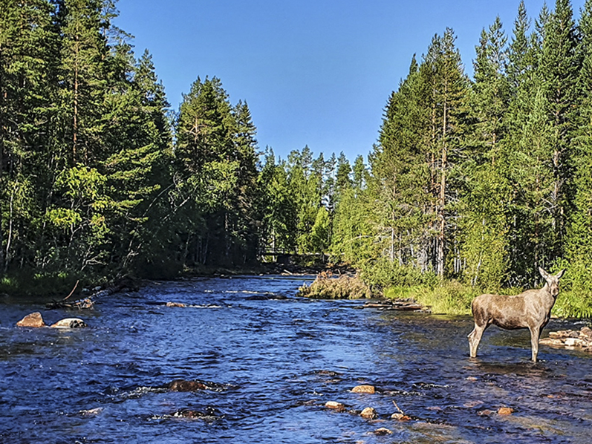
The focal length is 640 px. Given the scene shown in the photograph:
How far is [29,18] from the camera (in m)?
40.1

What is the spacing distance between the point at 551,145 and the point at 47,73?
32333mm

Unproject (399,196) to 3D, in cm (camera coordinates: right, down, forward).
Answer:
(790, -195, 4859)

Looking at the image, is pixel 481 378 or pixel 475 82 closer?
pixel 481 378

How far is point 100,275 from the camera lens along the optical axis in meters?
41.1

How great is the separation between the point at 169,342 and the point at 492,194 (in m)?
21.4

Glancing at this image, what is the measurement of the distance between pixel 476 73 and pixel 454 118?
1778 centimetres

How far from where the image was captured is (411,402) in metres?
12.5

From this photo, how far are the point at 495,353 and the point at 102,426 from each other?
12323 mm

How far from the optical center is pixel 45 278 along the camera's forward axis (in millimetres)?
34110

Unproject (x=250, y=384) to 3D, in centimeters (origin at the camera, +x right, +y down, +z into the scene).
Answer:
(-101, 361, 1416)

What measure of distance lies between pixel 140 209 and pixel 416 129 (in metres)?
22.9

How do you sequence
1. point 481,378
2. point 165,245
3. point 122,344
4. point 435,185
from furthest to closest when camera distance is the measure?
point 165,245, point 435,185, point 122,344, point 481,378

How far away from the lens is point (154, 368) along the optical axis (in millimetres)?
15582

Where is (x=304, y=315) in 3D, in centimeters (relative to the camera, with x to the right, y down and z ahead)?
(42, 444, 3014)

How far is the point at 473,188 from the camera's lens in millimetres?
36733

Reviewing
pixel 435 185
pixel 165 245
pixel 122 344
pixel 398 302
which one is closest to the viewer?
pixel 122 344

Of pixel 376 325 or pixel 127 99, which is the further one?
pixel 127 99

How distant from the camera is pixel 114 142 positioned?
147 ft

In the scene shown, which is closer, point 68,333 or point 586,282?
point 68,333

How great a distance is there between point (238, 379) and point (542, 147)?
31.7m

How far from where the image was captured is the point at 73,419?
1063 cm

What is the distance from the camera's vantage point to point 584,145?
37.9 m
